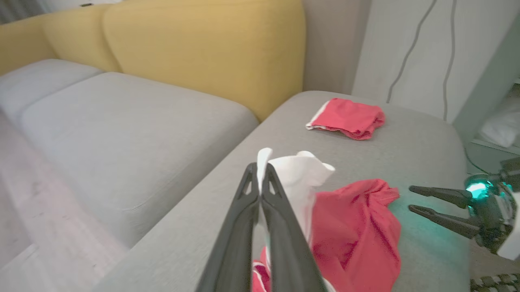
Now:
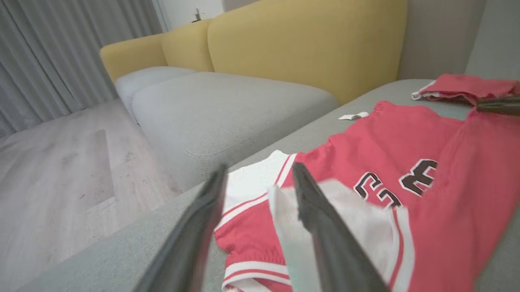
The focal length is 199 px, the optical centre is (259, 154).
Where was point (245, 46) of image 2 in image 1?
[152, 49]
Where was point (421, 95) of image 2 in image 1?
[313, 126]
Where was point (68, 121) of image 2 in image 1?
out of view
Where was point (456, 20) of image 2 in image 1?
[345, 34]
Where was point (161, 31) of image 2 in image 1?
[40, 11]
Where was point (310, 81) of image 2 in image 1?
[228, 93]
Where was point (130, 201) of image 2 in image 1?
[54, 246]
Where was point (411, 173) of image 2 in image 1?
hidden
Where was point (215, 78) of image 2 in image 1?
[124, 86]
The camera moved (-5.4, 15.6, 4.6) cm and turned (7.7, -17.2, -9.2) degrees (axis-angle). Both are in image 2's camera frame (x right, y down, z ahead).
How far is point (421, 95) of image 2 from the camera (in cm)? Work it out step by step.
Same point in image 1: (313, 126)
Lens distortion: too large to triangulate
Depth ≈ 41.3 cm
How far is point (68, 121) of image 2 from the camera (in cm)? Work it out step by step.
Same point in image 1: out of view, so can't triangulate
Depth ≈ 227.1 cm
